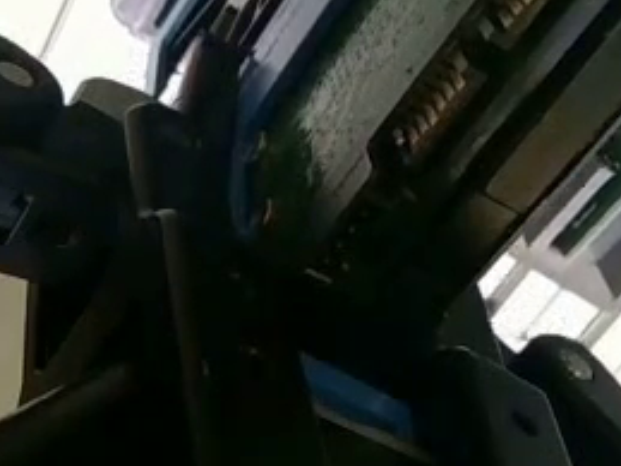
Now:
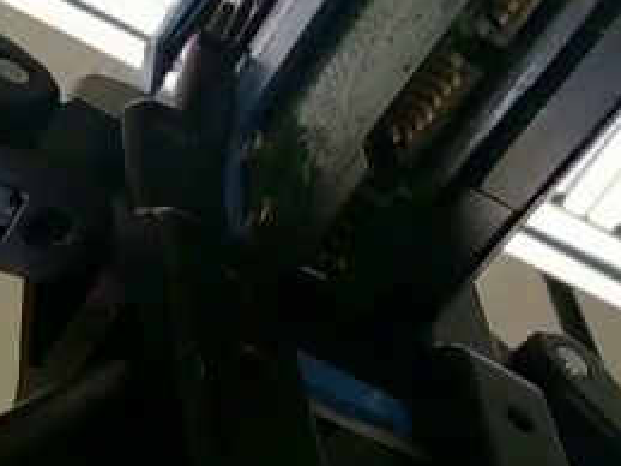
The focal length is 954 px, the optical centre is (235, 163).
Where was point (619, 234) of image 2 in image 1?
out of view
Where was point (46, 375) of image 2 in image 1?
on the gripper
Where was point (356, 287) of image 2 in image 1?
moved
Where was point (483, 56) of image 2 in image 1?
moved
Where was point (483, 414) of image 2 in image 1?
on the gripper
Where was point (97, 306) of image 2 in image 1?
on the gripper
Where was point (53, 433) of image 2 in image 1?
on the gripper
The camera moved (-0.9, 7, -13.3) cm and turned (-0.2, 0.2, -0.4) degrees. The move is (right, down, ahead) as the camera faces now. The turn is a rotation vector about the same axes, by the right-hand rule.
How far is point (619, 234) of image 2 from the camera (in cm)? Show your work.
Same point in image 1: out of view, so can't triangulate
Estimated depth: about 50.0 cm
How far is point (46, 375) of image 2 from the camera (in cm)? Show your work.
Same point in image 1: it moves with the camera, so can't triangulate
Estimated depth: about 10.1 cm
